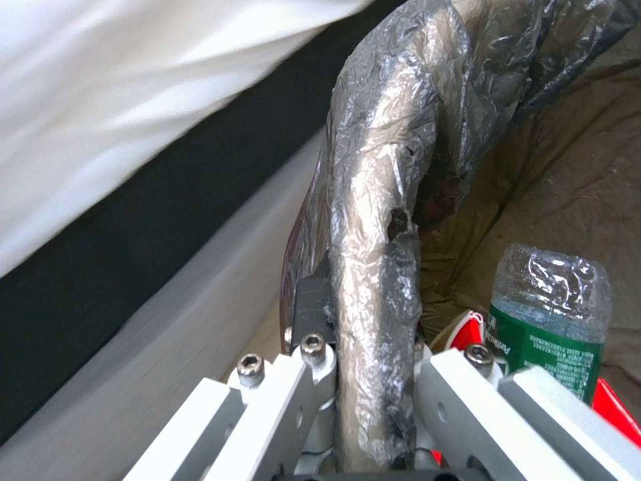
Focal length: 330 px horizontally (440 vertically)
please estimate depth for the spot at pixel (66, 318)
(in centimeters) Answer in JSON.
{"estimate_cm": 36.2}
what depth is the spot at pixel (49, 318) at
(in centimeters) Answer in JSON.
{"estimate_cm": 34.8}
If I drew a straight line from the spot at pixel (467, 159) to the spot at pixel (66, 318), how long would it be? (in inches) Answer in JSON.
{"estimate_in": 16.6}
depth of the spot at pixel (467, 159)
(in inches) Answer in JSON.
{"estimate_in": 5.4}
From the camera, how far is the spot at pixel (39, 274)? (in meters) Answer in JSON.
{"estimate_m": 0.324}
